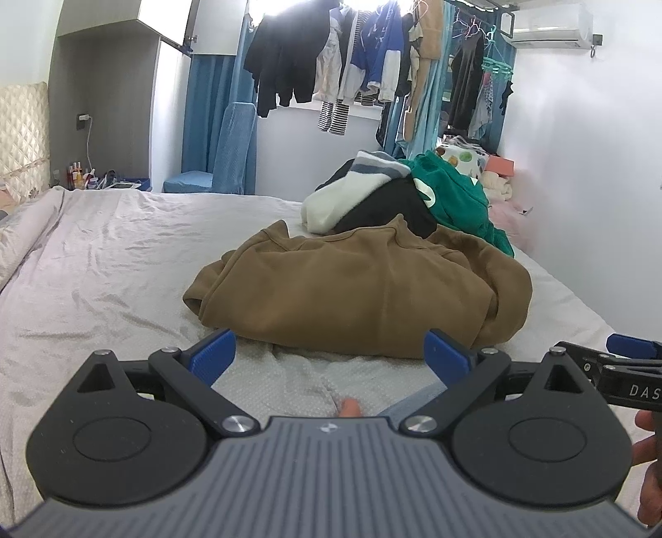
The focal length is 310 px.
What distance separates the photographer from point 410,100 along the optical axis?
1751 mm

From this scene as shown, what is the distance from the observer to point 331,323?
452 millimetres

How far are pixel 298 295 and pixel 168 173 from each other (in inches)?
80.96

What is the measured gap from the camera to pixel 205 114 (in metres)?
2.28

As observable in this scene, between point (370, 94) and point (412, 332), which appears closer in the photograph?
point (412, 332)

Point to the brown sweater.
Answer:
(364,289)

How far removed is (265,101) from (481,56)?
1.54 m

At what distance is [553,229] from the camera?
6.181 ft

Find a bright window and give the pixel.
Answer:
[269, 7]

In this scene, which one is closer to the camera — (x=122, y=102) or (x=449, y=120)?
(x=122, y=102)

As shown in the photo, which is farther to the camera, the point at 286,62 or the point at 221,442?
the point at 286,62

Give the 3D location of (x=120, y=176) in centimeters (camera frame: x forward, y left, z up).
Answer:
(152.6, 128.3, 52.6)

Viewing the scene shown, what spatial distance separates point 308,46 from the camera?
4.722 feet

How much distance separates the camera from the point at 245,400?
0.37m

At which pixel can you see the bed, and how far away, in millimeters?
[103,265], 604 millimeters

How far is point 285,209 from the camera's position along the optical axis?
110.1 centimetres

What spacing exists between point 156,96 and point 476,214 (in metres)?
1.81

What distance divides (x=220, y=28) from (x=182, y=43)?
528 millimetres

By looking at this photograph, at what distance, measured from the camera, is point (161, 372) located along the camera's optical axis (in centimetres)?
7.8

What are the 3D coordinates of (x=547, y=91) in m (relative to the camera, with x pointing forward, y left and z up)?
(1.810, -1.815, 1.425)
